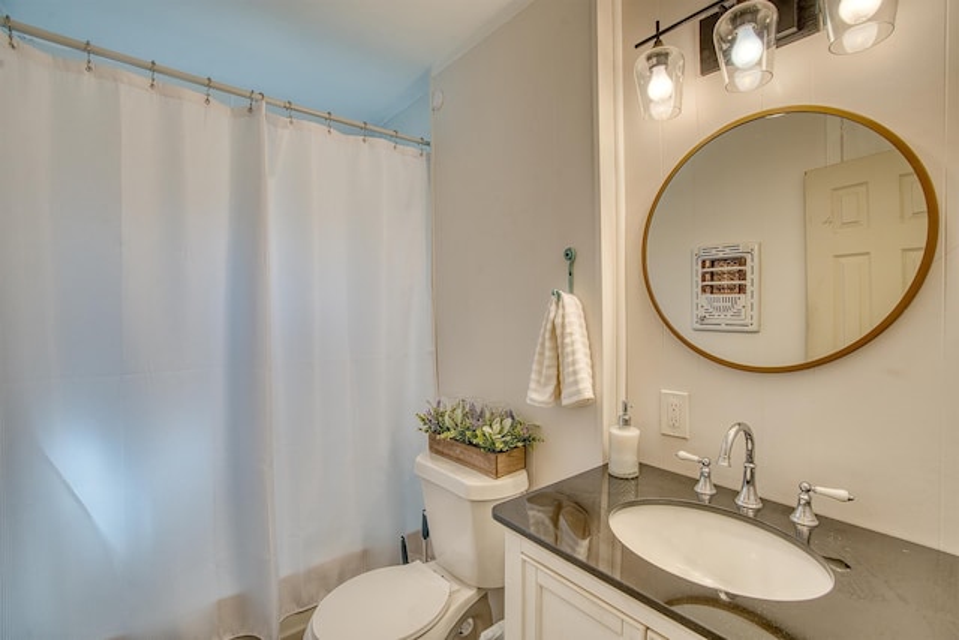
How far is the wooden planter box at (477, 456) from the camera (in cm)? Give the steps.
Endpoints: (428, 450), (526, 462)
Real size ≈ 33.1 cm
Size in pixels = √((526 - 428)² + (462 - 450)²) = 99 px
Focal length ≈ 420 px
Distance from the camera = focal length × real size / size in pixels = 420 × 33.1 / 99 = 140.4 cm
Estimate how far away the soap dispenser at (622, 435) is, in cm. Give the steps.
Endpoints: (624, 400), (623, 479)
Real size ≈ 21.1 cm
Size in pixels = √((624 - 623)² + (479 - 400)²) = 79 px
Distance from the camera = focal length × real size / size in pixels = 420 × 21.1 / 79 = 112.2 cm
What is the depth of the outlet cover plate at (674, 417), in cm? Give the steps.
Endpoints: (675, 390), (675, 437)
Real size ≈ 12.8 cm
Size in pixels = 437 - 390 = 47 px
Distance from the camera = focal length × real size / size in pixels = 420 × 12.8 / 47 = 114.4 cm
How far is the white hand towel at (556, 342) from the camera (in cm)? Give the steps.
Endpoints: (571, 293), (553, 406)
Real size ≈ 34.3 cm
Size in pixels = √((571 - 553)² + (406 - 293)²) = 114 px
Distance from the camera = focal length × real size / size in pixels = 420 × 34.3 / 114 = 126.4 cm
